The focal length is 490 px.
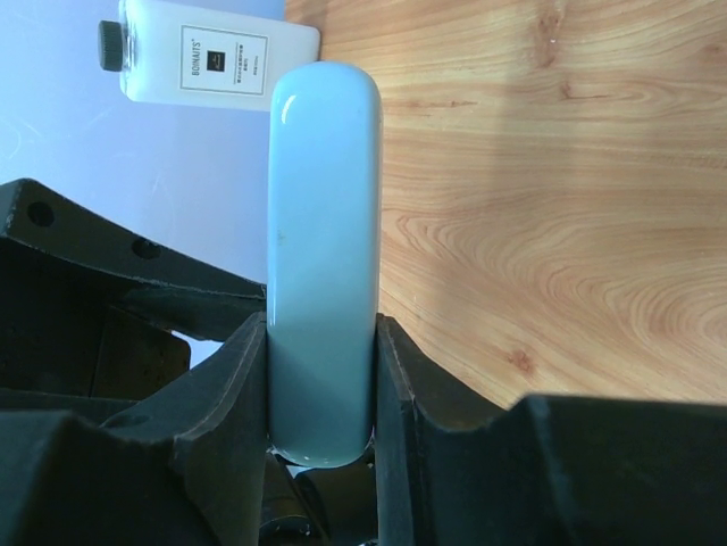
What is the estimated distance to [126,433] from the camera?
0.207 ft

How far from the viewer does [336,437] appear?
0.12 m

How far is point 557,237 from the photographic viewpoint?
25.4 centimetres

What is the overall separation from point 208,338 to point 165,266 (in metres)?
0.05

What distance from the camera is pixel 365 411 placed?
123 millimetres

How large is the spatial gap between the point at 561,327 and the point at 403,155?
161mm

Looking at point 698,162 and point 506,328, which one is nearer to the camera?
point 698,162

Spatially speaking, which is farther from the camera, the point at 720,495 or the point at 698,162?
the point at 698,162

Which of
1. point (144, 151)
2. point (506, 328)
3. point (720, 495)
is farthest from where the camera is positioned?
point (144, 151)

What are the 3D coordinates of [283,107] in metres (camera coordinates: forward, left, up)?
(0.113, 0.019, 0.039)

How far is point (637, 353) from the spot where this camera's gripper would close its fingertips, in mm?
161

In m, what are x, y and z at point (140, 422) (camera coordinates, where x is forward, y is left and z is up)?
(0.069, 0.033, -0.022)

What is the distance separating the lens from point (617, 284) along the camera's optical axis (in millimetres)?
231

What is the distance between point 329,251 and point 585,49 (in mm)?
188

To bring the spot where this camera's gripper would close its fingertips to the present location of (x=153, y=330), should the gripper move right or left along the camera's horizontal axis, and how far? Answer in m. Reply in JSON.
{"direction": "left", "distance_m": 0.061}

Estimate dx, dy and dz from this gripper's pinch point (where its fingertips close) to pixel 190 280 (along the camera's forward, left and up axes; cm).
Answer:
(0.8, 3.8, 1.5)

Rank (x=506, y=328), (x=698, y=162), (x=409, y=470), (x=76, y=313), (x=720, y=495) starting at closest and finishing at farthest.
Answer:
(x=720, y=495), (x=409, y=470), (x=76, y=313), (x=698, y=162), (x=506, y=328)

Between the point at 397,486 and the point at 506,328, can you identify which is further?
the point at 506,328

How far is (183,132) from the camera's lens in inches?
20.41

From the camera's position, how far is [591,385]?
0.805ft

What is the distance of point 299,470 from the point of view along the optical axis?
376 mm

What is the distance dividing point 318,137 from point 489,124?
0.20m

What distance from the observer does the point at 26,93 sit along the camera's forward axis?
0.43 metres

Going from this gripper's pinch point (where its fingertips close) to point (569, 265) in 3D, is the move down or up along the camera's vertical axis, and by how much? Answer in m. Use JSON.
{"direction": "up", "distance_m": 0.021}

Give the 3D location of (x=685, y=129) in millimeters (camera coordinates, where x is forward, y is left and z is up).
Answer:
(203, -127, 57)

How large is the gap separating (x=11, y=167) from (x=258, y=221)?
0.27 m

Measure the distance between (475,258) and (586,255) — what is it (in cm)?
7.1
